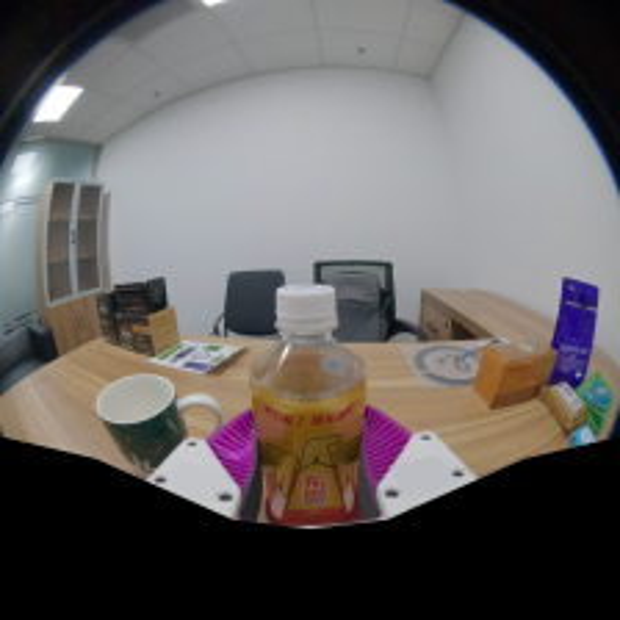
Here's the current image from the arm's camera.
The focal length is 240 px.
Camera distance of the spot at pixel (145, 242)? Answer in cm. 168.7cm
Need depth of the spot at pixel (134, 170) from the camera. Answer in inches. 60.7in
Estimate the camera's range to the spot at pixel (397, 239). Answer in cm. 148.4cm
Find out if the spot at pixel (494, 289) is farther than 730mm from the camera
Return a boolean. True
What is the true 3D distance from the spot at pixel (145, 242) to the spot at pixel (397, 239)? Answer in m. 2.035m
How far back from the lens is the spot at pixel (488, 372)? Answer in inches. 10.8in
